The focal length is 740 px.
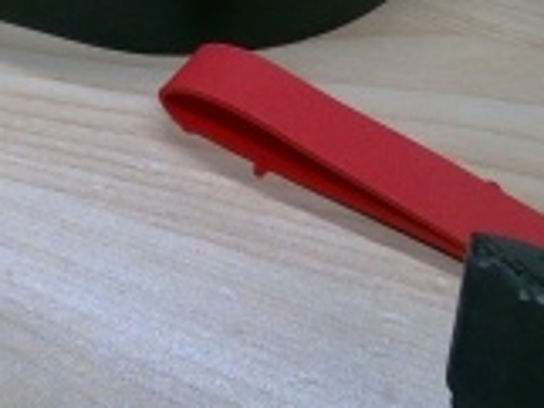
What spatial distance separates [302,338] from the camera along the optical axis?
140 millimetres

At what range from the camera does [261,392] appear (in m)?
0.13

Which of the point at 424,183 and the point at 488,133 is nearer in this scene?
the point at 424,183

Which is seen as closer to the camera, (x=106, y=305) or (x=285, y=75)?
(x=106, y=305)

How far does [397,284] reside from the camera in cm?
15.0

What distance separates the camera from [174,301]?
14.2 centimetres

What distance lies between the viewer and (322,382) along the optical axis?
0.14 metres

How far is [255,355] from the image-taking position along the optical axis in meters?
0.14

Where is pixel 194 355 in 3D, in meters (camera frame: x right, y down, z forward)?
(-0.015, 0.028, 0.136)

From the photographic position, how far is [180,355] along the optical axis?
13.5cm

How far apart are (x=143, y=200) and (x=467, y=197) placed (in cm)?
6.6

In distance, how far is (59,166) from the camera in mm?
161

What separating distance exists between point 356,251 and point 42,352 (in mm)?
66

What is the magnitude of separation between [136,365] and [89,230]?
33mm

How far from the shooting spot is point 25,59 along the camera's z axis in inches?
7.17

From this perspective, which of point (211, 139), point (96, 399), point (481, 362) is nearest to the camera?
point (481, 362)

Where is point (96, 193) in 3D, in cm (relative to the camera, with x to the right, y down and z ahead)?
(-3.8, -0.2, 15.7)

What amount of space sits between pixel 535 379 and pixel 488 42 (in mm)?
130

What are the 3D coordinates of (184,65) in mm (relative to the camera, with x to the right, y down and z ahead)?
(-20, -31, 168)

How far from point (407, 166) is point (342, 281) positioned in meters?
0.03

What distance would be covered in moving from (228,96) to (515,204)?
0.06 metres

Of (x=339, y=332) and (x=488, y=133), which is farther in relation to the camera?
(x=488, y=133)

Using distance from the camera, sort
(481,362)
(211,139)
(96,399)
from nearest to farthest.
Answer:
(481,362) → (96,399) → (211,139)
